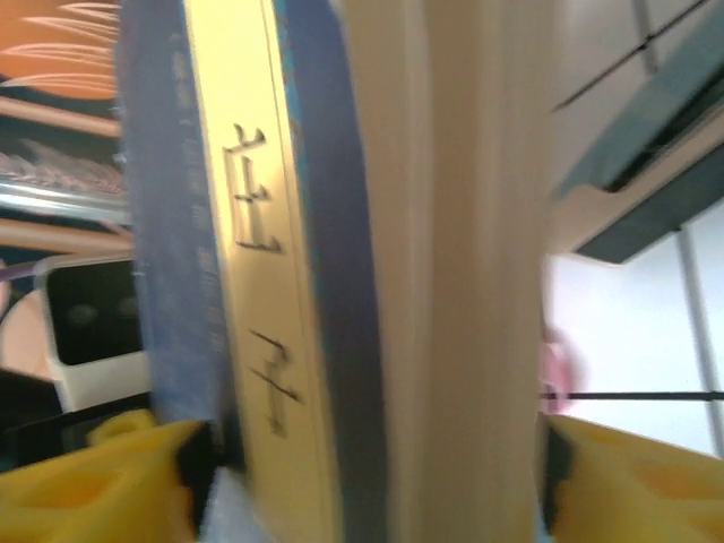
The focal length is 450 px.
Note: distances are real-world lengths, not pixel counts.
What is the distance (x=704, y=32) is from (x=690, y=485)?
0.713ft

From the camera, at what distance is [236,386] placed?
0.303ft

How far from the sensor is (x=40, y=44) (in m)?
0.47

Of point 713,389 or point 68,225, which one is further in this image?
point 68,225

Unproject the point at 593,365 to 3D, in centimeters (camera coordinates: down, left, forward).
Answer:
(5.4, -14.0, 26.8)

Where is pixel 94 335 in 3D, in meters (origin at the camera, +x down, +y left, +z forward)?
(0.025, 0.112, 0.186)

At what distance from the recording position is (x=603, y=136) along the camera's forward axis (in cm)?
23.9

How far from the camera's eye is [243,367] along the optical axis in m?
0.09

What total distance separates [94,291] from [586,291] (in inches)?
10.60

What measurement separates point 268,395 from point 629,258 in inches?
9.41

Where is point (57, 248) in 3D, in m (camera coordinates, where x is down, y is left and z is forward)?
(-0.050, 0.548, 0.796)

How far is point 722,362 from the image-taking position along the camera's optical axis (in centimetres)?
20.3

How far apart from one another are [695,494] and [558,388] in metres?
0.24

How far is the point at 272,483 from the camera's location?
8.5 cm

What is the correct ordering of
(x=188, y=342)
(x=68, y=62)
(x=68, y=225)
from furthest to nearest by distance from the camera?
(x=68, y=225)
(x=68, y=62)
(x=188, y=342)

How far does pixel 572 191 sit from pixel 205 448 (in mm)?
233

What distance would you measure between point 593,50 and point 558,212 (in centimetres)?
12.8

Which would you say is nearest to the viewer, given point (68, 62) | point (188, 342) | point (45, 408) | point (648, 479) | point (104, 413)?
point (648, 479)

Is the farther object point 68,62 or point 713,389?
point 68,62

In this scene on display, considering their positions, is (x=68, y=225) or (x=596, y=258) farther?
(x=68, y=225)

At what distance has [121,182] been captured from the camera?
0.76m

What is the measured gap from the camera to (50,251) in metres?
0.79

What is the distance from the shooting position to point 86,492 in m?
0.07
